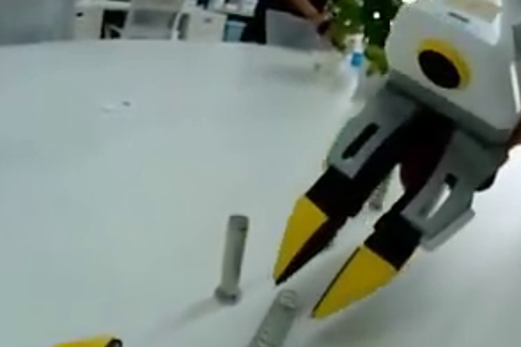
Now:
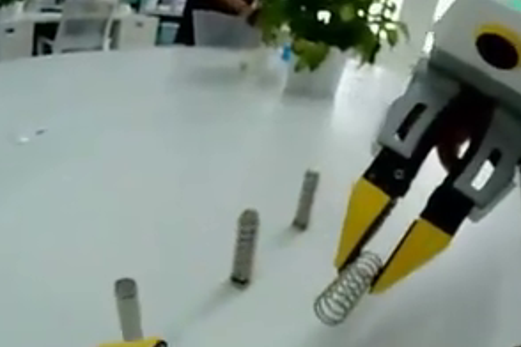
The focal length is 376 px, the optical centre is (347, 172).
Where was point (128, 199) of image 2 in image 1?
[215, 169]
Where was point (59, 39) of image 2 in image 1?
[127, 27]
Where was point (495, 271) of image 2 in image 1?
out of view
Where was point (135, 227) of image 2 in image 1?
[222, 193]
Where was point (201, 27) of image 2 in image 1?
[273, 27]
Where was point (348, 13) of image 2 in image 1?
hidden
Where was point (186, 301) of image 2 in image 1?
[271, 257]
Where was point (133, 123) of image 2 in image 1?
[214, 106]
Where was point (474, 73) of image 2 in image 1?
moved
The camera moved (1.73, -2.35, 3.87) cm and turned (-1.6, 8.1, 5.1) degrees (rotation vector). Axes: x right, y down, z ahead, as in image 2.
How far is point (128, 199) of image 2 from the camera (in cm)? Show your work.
Same point in image 1: (215, 169)
Lens distortion: too large to triangulate
Depth by eye ≈ 30.9 cm
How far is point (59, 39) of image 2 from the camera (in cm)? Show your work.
Same point in image 1: (127, 27)
Lens distortion: too large to triangulate
Depth by eye ≈ 195.8 cm
